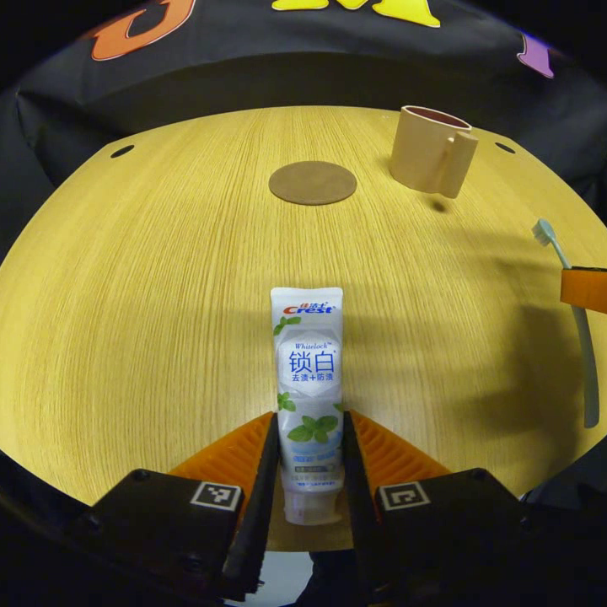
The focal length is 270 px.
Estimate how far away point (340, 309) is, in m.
0.131
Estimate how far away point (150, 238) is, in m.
0.196
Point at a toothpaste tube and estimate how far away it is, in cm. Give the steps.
Pixel: (308, 393)
Edges: (277, 406), (342, 406)
Span in pixels = 342 − 277 = 65 px
True span ≈ 2.9 cm
Depth = focal length × true span ÷ span in pixels = 270 × 2.9 ÷ 65 = 12.0 cm
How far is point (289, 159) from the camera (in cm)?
26.4
